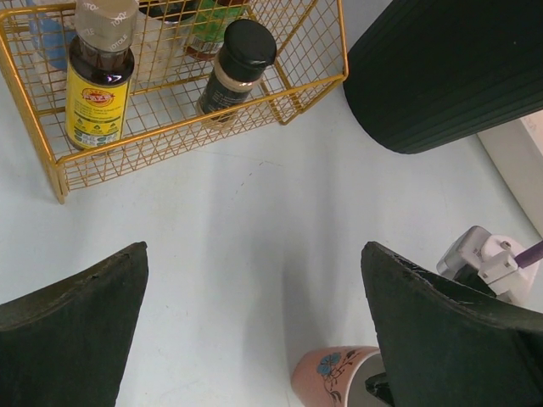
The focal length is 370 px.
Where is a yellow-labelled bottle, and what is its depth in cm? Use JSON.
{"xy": [101, 61], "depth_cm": 20.2}
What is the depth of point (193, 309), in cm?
34.2
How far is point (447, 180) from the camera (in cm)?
53.5
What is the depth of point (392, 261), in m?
0.117
